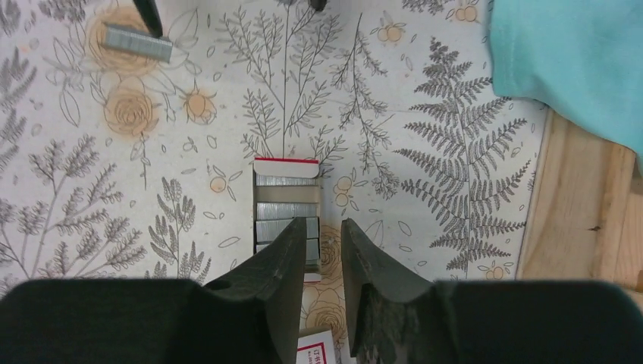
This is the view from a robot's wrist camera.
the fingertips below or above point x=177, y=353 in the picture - above
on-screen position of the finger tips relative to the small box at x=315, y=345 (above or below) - above
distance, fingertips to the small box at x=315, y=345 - 9 cm
